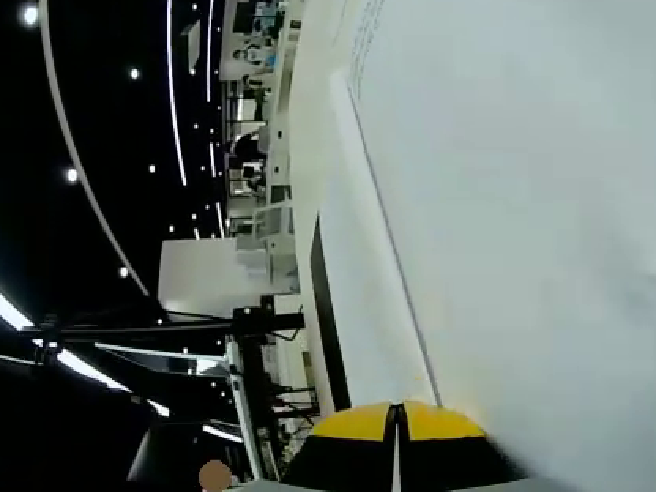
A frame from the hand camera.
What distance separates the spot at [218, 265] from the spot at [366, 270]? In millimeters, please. around 4643 mm
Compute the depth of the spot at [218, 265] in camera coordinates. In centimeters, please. around 453.3 cm
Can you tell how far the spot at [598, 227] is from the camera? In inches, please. around 1.5 in
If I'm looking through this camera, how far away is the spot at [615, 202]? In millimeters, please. around 35 mm
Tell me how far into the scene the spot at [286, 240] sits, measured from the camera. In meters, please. around 3.515 m
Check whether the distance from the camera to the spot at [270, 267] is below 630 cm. yes
